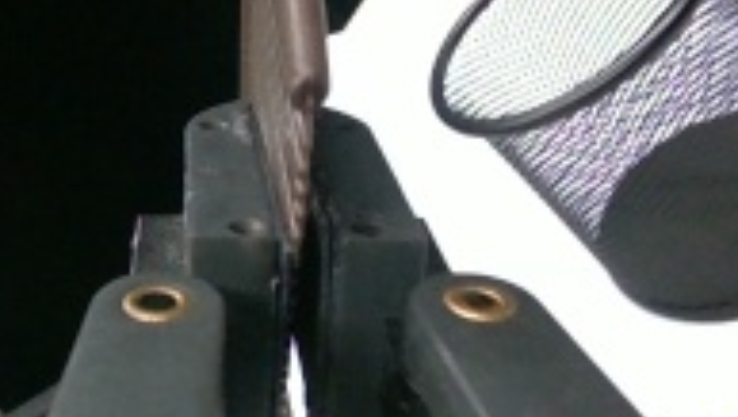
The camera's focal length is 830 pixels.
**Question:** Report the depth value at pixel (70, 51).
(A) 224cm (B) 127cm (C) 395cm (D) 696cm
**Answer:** B

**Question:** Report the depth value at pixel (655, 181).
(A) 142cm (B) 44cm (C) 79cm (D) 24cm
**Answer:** D

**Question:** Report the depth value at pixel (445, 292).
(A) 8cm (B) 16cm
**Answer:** A

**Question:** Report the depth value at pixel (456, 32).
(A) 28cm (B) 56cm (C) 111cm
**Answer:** A

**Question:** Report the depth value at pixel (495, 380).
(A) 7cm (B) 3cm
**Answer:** A

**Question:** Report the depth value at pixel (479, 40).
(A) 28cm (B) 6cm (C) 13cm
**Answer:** A

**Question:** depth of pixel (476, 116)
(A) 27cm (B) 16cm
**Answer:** A

